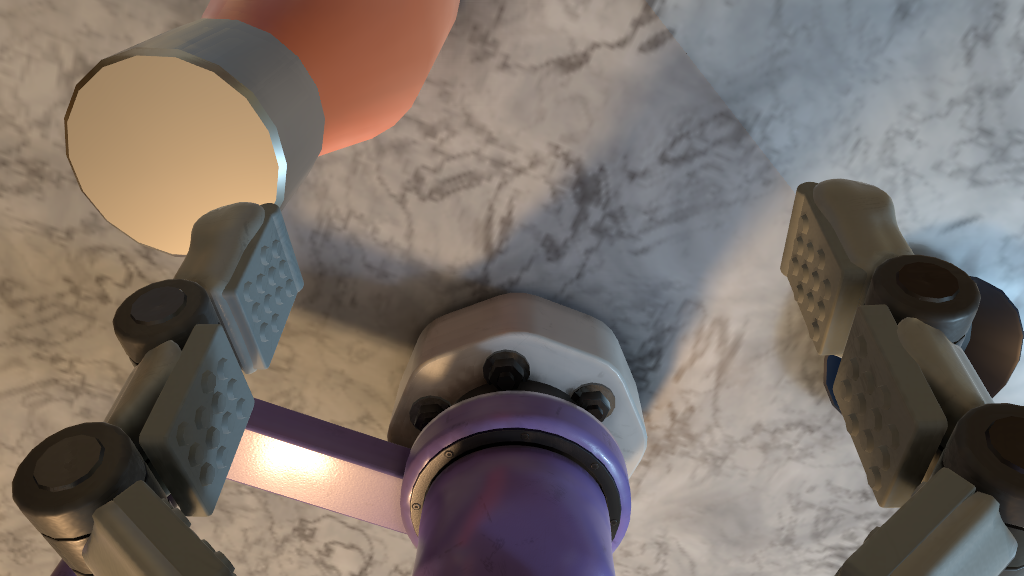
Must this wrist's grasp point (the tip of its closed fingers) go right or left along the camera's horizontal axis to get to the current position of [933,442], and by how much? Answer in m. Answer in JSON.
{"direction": "right", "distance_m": 0.044}

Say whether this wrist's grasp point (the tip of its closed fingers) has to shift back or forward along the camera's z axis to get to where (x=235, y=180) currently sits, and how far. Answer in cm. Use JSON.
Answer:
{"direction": "forward", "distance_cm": 1.9}

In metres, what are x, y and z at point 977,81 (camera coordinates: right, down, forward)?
(0.235, -0.104, 0.393)

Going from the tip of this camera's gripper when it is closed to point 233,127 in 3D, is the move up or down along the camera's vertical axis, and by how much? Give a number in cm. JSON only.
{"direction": "up", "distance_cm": 2.0}

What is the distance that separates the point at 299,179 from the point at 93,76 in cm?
4.1

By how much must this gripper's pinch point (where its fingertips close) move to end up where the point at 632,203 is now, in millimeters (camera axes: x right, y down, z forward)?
(62, -37, 297)

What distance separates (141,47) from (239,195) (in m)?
0.03

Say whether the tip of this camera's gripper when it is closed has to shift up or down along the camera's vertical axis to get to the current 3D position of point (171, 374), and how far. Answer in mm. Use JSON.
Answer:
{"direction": "down", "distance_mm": 20}

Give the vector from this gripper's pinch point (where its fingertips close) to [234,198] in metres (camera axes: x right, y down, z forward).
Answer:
(-0.057, -0.008, 0.020)

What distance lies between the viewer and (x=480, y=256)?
444mm

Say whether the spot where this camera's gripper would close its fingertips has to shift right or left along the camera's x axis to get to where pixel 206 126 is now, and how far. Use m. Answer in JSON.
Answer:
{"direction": "left", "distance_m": 0.060}

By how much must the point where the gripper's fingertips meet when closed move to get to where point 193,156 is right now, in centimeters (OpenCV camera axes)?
(-6.4, -1.5, 1.6)

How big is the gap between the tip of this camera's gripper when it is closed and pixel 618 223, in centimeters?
30.9

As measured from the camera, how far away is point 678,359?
474 mm

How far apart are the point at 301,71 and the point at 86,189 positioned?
4.9cm

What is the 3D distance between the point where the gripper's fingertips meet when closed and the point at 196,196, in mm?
68

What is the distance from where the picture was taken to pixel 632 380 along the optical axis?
1.536 ft

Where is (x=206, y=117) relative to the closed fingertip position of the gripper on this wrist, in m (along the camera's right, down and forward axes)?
(-0.060, -0.022, 0.013)

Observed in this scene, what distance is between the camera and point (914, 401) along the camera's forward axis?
0.09 m

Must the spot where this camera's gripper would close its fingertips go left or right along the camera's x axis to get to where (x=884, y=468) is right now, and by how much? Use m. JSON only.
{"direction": "right", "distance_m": 0.041}
